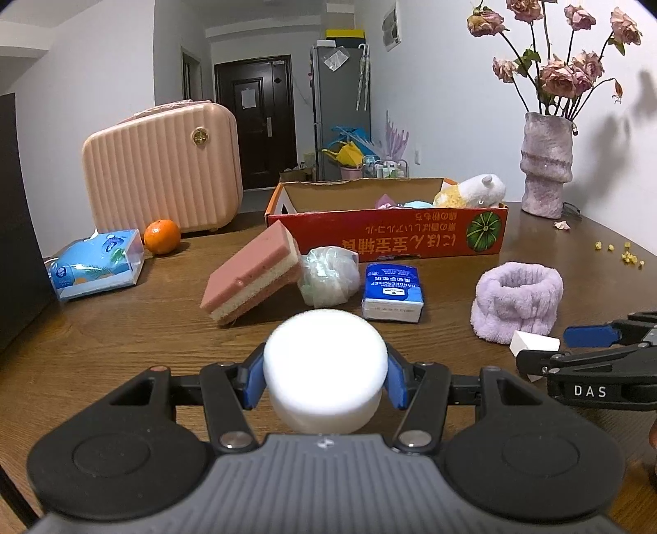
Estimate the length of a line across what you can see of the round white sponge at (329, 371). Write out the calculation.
True span ≈ 5.1 cm
Edge pixels: (263, 371), (387, 371)
Apparent span = 387 − 263 = 124 px
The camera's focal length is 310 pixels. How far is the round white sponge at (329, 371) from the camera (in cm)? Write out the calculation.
Distance = focal length × true span ÷ apparent span = 310 × 5.1 ÷ 124 = 12.8 cm
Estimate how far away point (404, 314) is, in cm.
26.8
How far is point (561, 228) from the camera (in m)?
0.50
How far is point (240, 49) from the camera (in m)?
3.60
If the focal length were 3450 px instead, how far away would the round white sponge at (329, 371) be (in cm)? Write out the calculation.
Distance = focal length × true span ÷ apparent span = 3450 × 5.1 ÷ 124 = 141.9 cm
